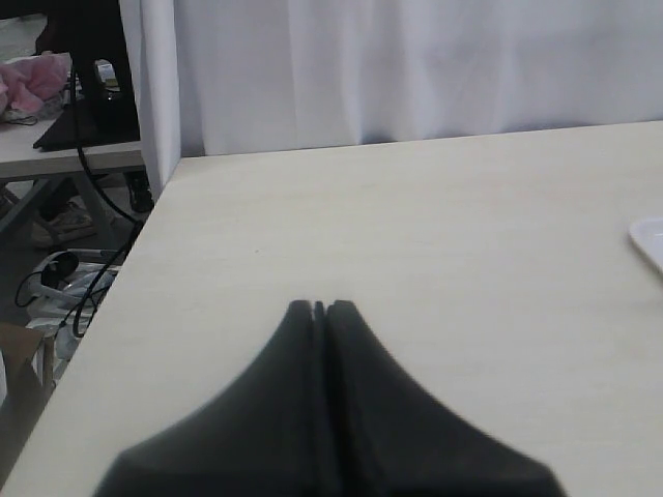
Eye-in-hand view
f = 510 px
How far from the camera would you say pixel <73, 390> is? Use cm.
37.1 cm.

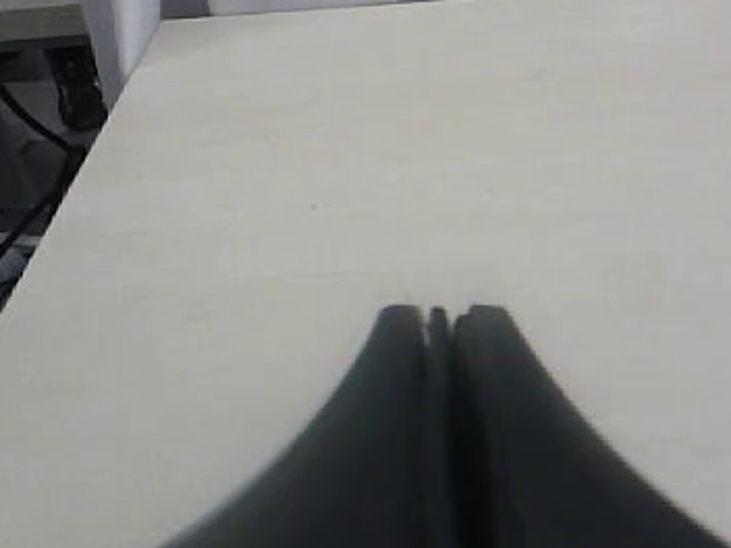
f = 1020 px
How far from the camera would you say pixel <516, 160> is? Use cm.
50.5 cm.

